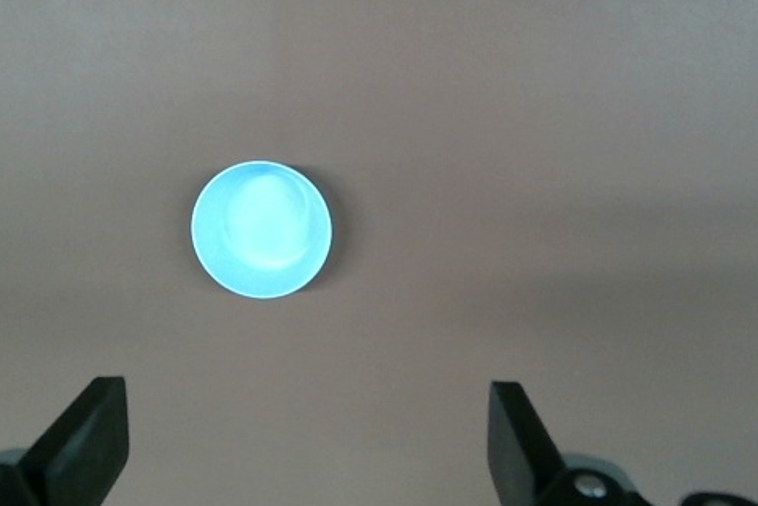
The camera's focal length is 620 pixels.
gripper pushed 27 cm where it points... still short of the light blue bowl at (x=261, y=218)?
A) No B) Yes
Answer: B
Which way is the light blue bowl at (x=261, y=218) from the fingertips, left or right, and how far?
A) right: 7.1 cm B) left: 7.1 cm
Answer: B
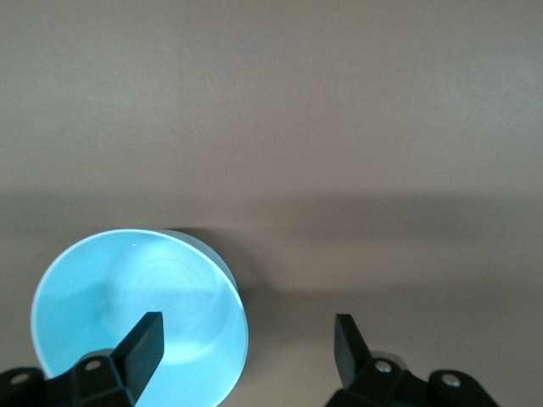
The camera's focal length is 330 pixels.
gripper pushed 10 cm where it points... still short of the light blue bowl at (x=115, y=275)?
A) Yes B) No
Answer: B
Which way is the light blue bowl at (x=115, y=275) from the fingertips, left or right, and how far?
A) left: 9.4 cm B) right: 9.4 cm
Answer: A
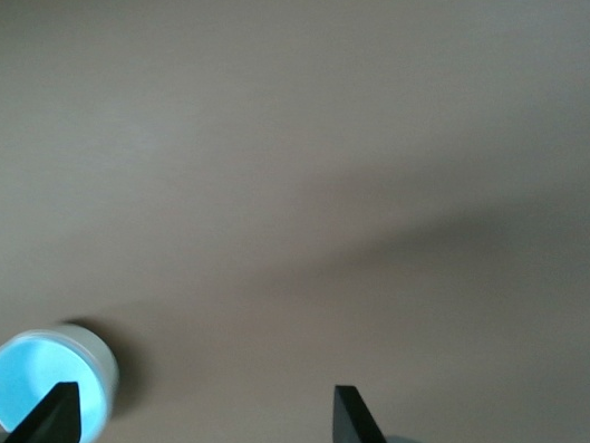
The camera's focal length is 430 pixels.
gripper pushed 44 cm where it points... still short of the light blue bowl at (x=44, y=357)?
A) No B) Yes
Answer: A
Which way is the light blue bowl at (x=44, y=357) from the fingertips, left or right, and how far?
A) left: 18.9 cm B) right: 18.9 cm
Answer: A
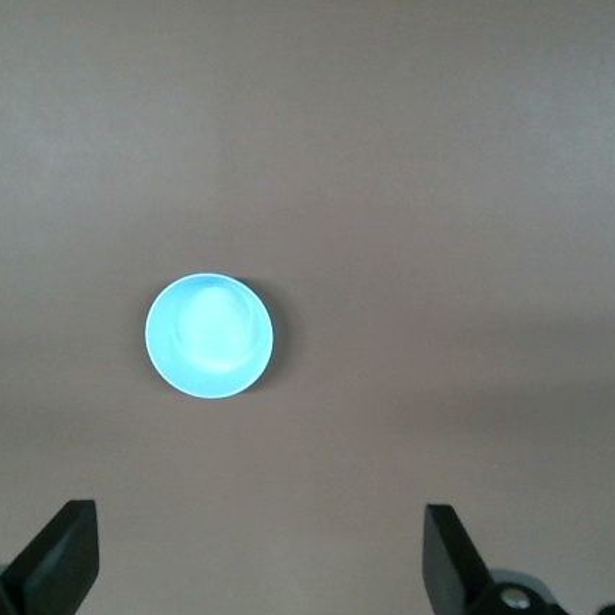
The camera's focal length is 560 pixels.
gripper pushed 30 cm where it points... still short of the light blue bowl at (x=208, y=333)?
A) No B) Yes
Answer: B
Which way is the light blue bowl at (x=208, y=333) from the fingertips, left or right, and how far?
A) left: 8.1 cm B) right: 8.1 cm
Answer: A
